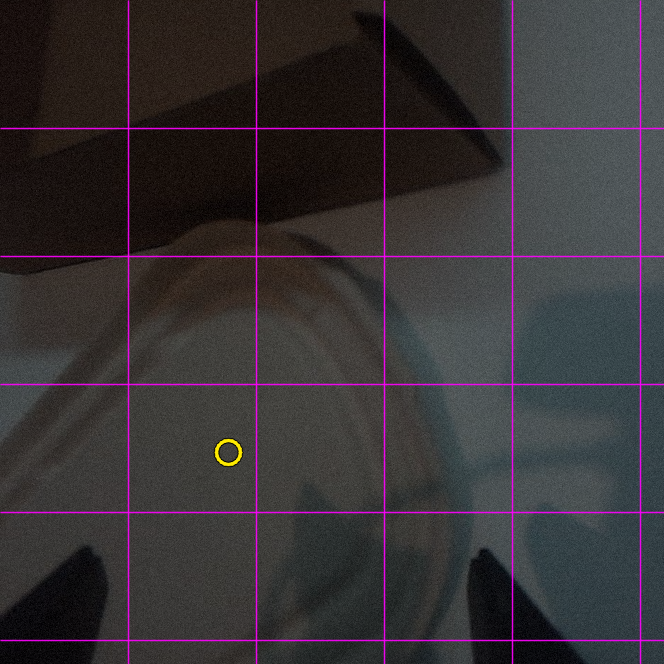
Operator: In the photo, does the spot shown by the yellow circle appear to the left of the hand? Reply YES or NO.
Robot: YES
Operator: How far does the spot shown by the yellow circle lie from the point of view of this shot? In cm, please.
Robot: roughly 17.9 cm
